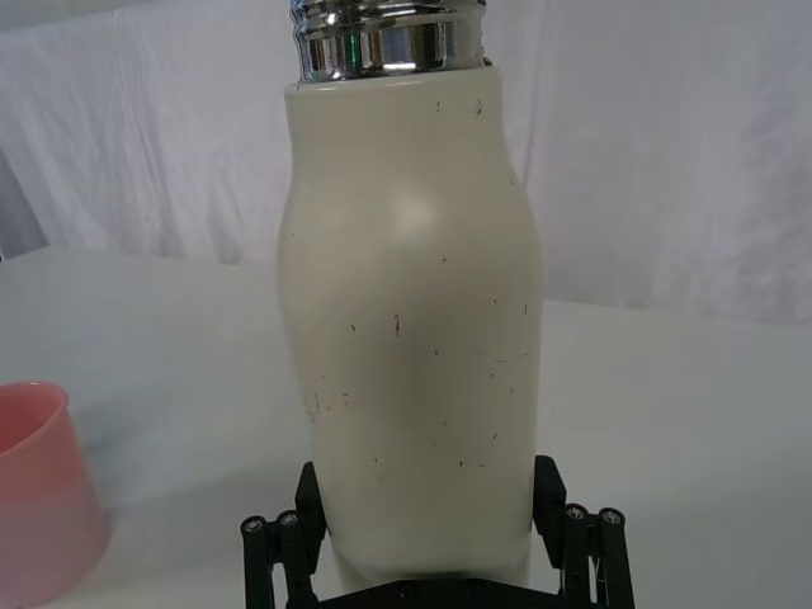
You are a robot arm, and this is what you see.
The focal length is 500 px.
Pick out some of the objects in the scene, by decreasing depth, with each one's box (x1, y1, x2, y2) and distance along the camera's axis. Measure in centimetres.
- white curtain: [0, 0, 812, 322], 43.4 cm
- pink plastic cup: [0, 382, 110, 609], 22.0 cm

